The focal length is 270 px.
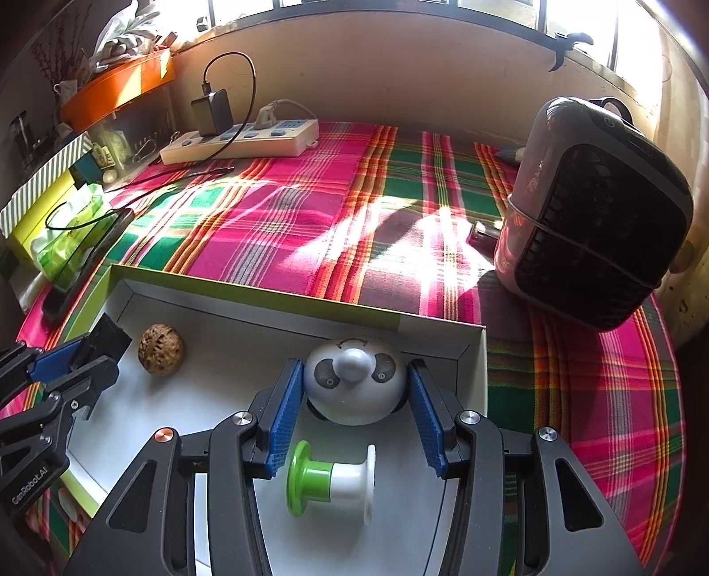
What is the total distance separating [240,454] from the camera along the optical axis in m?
0.062

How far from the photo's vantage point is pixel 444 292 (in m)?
0.164

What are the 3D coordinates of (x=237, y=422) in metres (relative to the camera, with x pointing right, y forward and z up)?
(-0.036, 0.073, -0.039)

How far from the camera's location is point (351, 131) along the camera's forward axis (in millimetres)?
329

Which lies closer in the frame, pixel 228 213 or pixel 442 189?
pixel 228 213

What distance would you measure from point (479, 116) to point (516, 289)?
0.331 metres

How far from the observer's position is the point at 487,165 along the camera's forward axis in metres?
0.278

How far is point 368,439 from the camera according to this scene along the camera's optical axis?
4.46 inches

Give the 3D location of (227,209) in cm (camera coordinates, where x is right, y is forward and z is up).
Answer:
(-11.5, 22.2, 8.0)

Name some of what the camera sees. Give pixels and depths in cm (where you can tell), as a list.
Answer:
- heater (594, 212)
- panda toy (354, 380): 10.4 cm
- green-and-white spool (330, 476): 8.2 cm
- walnut (161, 349): 11.8 cm
- cloth (309, 212): 21.0 cm
- black block (108, 339)

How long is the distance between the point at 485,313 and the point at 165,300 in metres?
0.210

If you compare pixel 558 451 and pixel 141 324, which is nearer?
pixel 558 451

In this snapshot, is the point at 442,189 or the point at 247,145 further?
the point at 247,145

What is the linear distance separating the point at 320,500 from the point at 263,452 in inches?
1.44

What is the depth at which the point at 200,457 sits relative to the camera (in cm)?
6.1

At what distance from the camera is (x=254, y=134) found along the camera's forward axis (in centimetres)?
27.9

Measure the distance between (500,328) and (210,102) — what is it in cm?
40.6

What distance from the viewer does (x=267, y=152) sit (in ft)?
0.920
